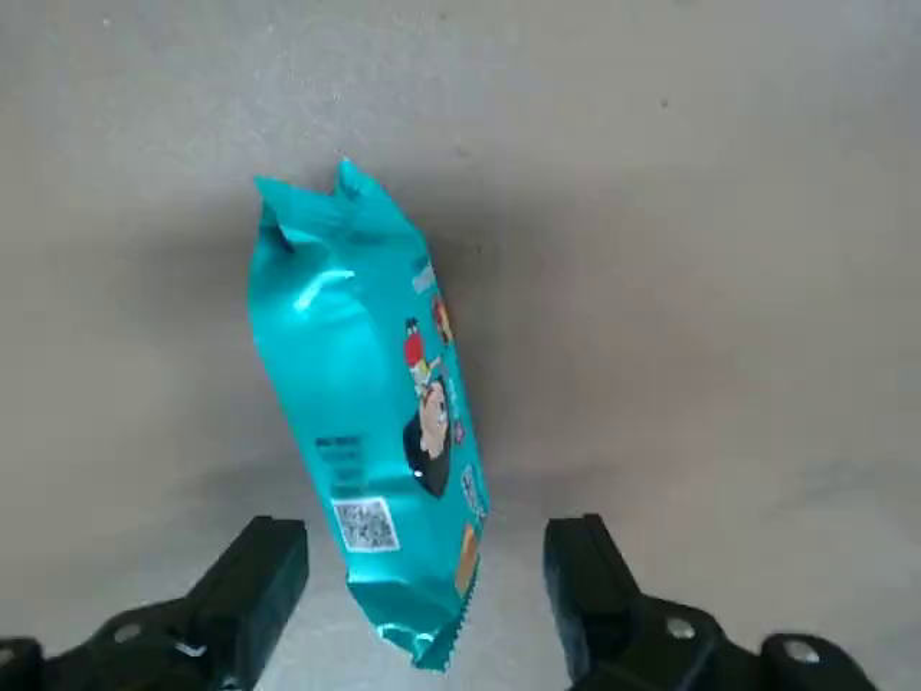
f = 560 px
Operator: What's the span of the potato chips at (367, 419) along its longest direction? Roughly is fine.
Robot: 12cm
